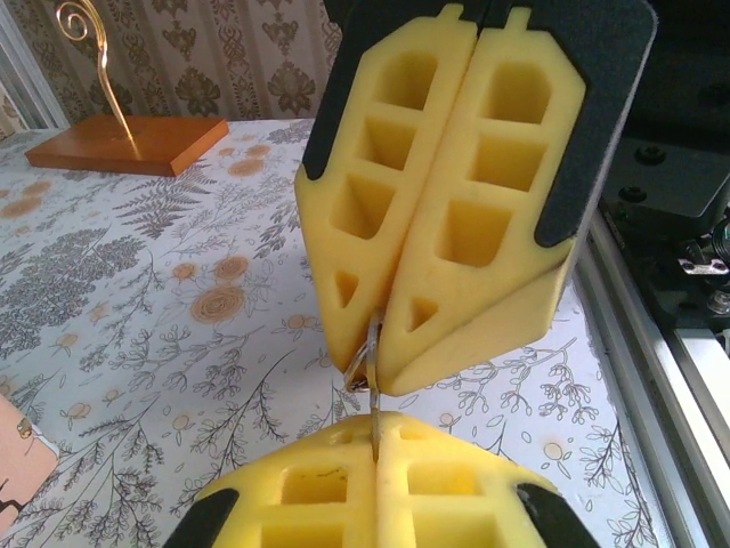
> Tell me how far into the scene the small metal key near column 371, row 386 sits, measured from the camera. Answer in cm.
Looking through the camera, the small metal key near column 371, row 386 is about 7.6 centimeters away.
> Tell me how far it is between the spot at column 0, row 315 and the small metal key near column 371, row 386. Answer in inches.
Straight-line distance, the spot at column 0, row 315 to the small metal key near column 371, row 386: 15.1 inches.
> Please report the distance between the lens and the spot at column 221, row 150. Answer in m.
Relative to the camera, the spot at column 221, row 150 sits at a depth of 0.532 meters.
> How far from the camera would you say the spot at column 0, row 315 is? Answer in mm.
The spot at column 0, row 315 appears at a camera distance of 336 millimeters.
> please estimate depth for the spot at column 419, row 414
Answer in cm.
The spot at column 419, row 414 appears at a camera distance of 24.4 centimeters.
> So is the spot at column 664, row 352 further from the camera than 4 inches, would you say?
Yes.
